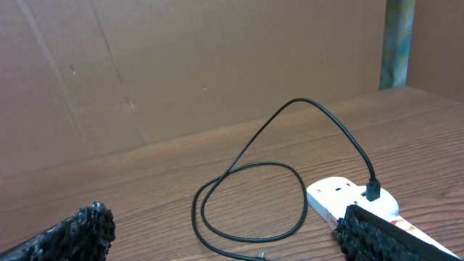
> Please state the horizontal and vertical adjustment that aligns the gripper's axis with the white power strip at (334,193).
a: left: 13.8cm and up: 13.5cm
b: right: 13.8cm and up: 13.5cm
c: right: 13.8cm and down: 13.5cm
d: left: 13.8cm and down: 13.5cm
c
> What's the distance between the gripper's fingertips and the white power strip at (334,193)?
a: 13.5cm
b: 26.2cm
b
